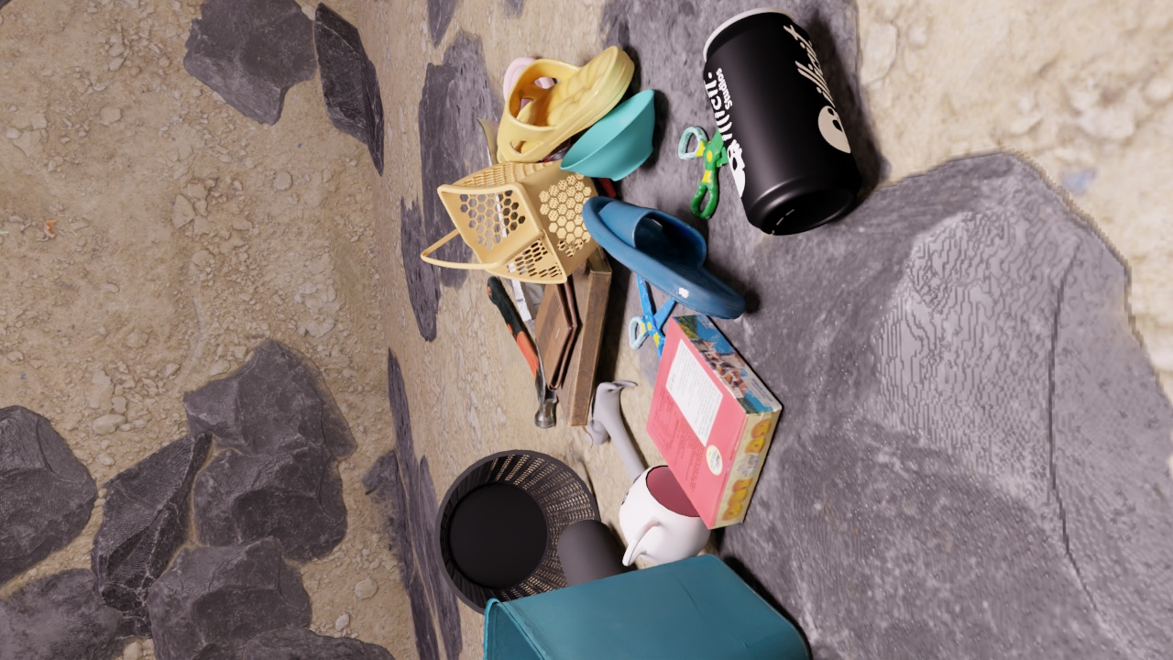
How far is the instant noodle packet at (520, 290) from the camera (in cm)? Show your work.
Opposite edges: (479, 118), (534, 321)
Real size parallel to the image plane ≈ 28.6 cm
Size in the image = √((534 − 479)² + (321 − 118)²) = 210 px
Focal length ≈ 840 px
Depth = focal length × real size ÷ size in the image = 840 × 28.6 ÷ 210 = 114.4 cm
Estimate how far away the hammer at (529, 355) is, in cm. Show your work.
Opposite edges: (497, 277), (552, 426)
Real size parallel to the image plane ≈ 25.3 cm
Size in the image = √((552 − 497)² + (426 − 277)²) = 159 px
Depth = focal length × real size ÷ size in the image = 840 × 25.3 ÷ 159 = 133.7 cm
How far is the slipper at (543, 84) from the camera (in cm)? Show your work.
Opposite edges: (510, 61), (566, 147)
Real size parallel to the image plane ≈ 13.8 cm
Size in the image = √((566 − 510)² + (147 − 61)²) = 103 px
Depth = focal length × real size ÷ size in the image = 840 × 13.8 ÷ 103 = 112.5 cm
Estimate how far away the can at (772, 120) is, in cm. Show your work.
Opposite edges: (741, 12), (818, 227)
Real size parallel to the image plane ≈ 16.2 cm
Size in the image = √((818 − 741)² + (227 − 12)²) = 228 px
Depth = focal length × real size ÷ size in the image = 840 × 16.2 ÷ 228 = 59.7 cm
